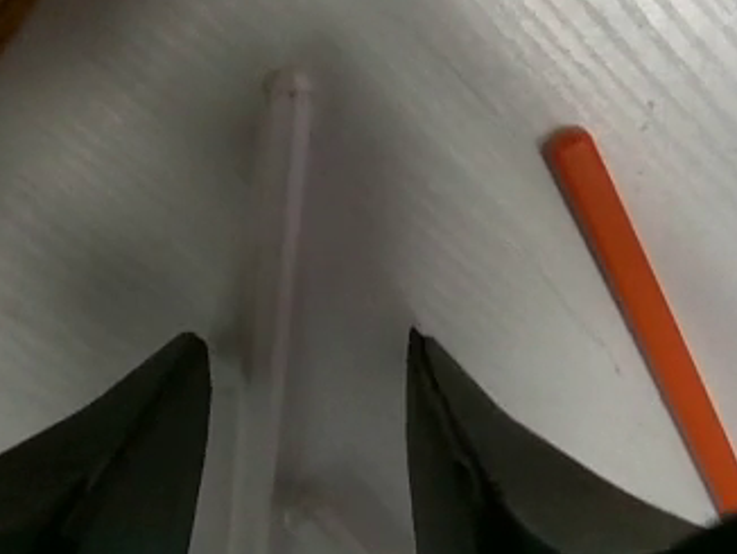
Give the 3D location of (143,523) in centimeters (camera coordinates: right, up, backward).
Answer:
(-2.5, -2.7, -9.7)

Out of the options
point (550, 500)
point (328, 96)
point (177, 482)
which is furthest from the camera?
point (328, 96)

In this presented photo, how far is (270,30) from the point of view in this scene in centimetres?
13.3

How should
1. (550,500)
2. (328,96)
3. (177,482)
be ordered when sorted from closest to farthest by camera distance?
(550,500), (177,482), (328,96)

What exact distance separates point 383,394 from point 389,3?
0.066 m

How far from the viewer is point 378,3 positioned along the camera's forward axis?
132 millimetres

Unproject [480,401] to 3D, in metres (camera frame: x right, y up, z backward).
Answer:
(0.014, -0.016, -0.112)

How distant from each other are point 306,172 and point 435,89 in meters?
0.024

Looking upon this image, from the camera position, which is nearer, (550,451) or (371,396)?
(550,451)

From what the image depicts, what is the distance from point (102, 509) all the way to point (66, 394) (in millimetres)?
81

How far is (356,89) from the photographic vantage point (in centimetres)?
13.7

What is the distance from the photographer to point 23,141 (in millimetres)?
140

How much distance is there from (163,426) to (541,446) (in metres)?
0.044

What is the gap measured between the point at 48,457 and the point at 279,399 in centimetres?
6.8

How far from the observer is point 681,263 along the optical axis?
147mm

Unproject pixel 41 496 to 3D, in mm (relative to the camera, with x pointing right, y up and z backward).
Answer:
(-29, -20, -79)

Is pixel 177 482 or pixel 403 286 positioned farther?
pixel 403 286

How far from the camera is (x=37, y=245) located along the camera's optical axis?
146mm

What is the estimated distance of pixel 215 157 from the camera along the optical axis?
5.53 inches

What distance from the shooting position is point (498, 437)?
99mm

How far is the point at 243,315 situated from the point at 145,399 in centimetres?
4.2

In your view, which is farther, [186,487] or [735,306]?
[735,306]

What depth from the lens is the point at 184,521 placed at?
12.2 centimetres
